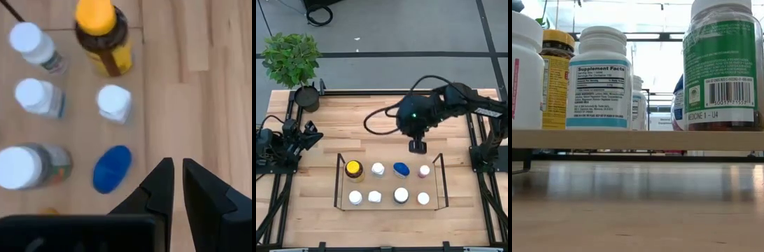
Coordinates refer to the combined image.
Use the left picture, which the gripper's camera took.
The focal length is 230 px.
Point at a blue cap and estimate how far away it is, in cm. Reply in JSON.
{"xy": [111, 168], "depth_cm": 29.8}
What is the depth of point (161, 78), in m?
0.456
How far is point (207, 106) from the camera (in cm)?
45.2
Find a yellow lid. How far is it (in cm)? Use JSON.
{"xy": [101, 28], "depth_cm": 27.7}
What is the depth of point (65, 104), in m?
0.399
